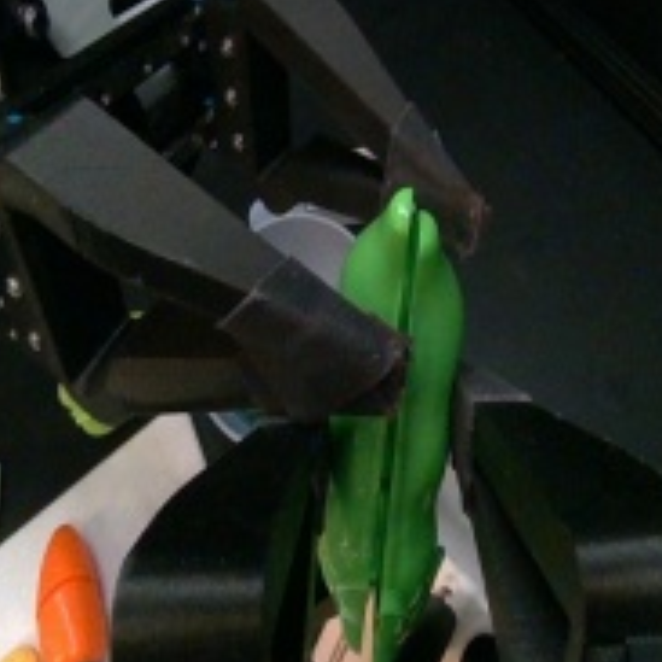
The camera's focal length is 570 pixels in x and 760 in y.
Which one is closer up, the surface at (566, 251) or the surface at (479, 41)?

The surface at (566, 251).

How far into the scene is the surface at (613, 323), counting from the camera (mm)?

308 mm.

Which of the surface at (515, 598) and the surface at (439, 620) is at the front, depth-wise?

The surface at (515, 598).

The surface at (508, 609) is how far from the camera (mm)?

107 mm.

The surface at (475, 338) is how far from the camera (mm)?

324 mm.

